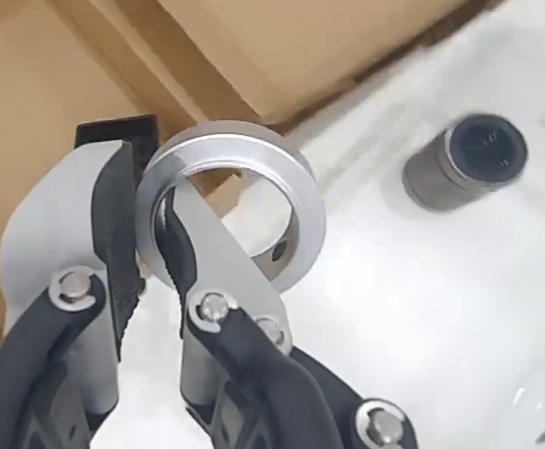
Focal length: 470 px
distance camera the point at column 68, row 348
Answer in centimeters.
The depth is 8.2 centimeters.
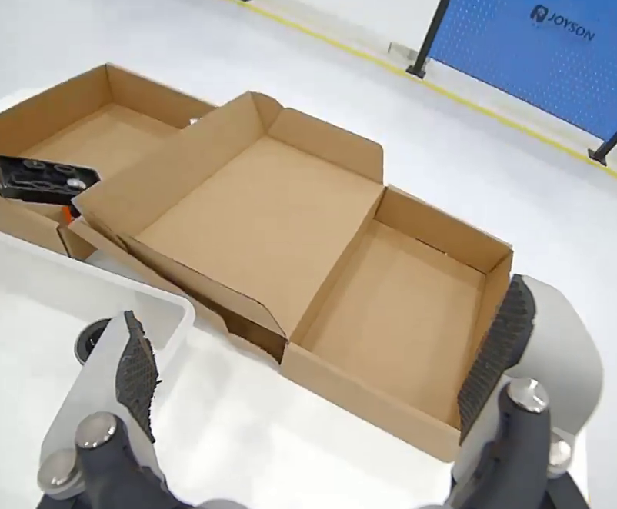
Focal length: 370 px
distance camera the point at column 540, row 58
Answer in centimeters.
The depth is 219.6 centimeters.
